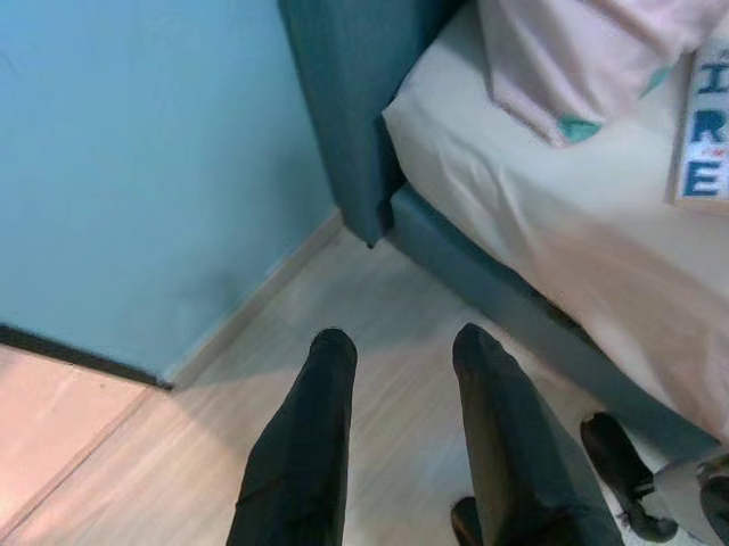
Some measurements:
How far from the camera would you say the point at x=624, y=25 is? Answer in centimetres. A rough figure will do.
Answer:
~36 cm
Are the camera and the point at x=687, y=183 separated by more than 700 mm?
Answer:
No
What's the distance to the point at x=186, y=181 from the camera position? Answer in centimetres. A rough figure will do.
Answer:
~52 cm
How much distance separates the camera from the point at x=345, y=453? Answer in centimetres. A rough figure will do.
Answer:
~8 cm
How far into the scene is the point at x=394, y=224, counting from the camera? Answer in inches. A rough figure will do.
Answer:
~33 in
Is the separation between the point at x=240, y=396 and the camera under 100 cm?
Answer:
Yes
